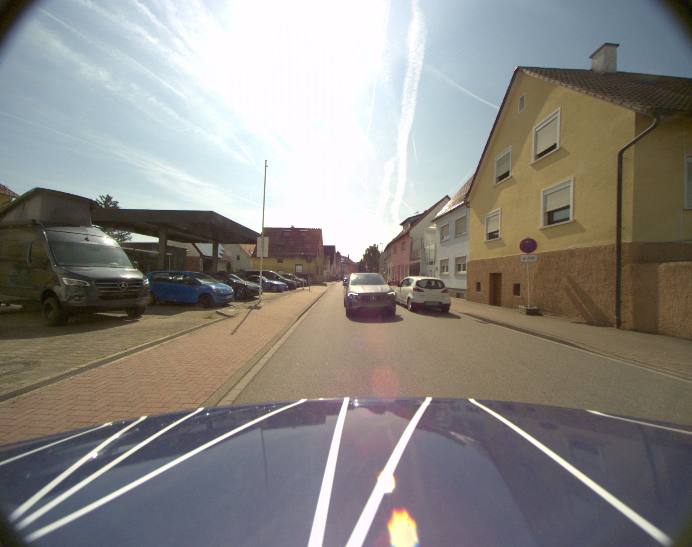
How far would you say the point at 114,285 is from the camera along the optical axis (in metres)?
6.53

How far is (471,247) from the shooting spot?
14.3 m

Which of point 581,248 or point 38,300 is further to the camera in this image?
point 581,248

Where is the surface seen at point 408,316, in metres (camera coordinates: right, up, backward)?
(2.43, -1.60, -9.64)

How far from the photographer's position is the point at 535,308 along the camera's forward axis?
9.44 metres

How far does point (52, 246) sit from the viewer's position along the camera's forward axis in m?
6.42

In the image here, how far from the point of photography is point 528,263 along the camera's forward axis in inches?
363

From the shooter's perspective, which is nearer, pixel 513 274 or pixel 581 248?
pixel 581 248

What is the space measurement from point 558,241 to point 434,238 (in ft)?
46.8

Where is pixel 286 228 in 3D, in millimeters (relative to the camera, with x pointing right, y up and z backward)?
(-10085, 7987, -40477)

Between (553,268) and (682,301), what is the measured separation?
3.41m

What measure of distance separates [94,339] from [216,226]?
309 inches

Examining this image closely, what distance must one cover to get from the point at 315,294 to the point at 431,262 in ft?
34.4

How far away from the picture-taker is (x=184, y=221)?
1140cm

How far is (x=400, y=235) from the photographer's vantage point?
107 feet

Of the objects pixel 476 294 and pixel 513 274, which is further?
pixel 476 294

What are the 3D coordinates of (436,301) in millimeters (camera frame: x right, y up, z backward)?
(2791, -800, -7628)

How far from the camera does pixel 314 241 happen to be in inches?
1507

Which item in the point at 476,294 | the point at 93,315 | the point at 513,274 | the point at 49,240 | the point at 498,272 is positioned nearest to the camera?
the point at 93,315

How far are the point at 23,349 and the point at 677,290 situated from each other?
552 inches

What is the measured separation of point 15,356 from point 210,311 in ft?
17.8

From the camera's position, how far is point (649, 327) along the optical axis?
6031 mm

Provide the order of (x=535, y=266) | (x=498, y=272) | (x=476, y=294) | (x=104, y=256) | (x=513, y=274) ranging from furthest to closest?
1. (x=476, y=294)
2. (x=498, y=272)
3. (x=513, y=274)
4. (x=535, y=266)
5. (x=104, y=256)
